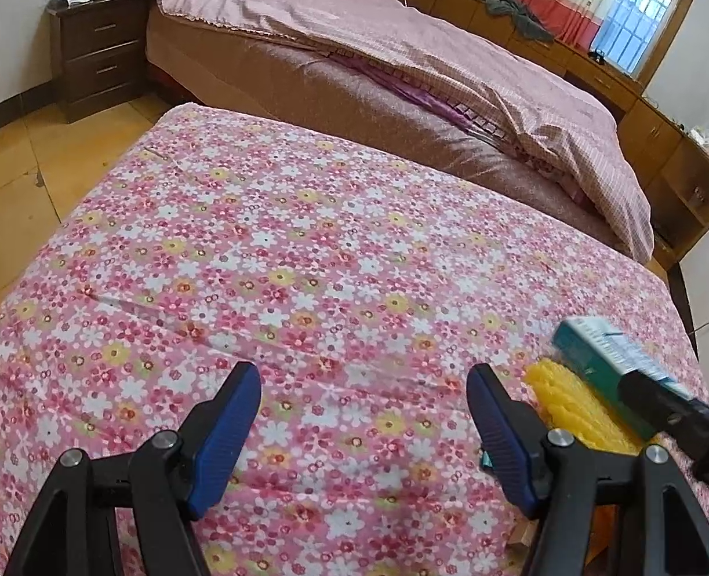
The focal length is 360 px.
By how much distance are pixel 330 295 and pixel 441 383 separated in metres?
0.070

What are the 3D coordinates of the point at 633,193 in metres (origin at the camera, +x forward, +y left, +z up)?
(0.547, -0.571, 0.190)

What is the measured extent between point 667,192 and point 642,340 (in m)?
2.605

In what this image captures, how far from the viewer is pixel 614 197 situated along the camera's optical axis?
0.538m

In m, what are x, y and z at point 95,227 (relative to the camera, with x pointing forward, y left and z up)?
(0.161, 0.147, 0.033)

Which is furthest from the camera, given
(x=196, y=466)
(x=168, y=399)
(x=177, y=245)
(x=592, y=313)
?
(x=592, y=313)

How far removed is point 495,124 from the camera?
2.130 ft

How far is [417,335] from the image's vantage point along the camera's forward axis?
0.588 ft

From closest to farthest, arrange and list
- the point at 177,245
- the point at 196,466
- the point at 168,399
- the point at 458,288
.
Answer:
the point at 196,466 → the point at 168,399 → the point at 177,245 → the point at 458,288

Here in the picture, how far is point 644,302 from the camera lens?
273 millimetres

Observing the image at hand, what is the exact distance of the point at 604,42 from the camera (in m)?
2.009

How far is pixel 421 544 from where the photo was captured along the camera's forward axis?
0.113m

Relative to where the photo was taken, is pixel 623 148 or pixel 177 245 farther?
pixel 623 148

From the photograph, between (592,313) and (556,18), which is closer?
(592,313)

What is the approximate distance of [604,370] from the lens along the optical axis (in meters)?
0.144

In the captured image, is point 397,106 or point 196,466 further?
point 397,106

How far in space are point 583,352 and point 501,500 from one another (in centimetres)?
8.9

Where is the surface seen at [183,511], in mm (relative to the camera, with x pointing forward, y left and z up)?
(57, 36, -47)

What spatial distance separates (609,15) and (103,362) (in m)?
3.778

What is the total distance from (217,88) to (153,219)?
1.022 m

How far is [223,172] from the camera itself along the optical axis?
216 mm

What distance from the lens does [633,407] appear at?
122 millimetres

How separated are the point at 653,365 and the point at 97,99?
178.2 cm
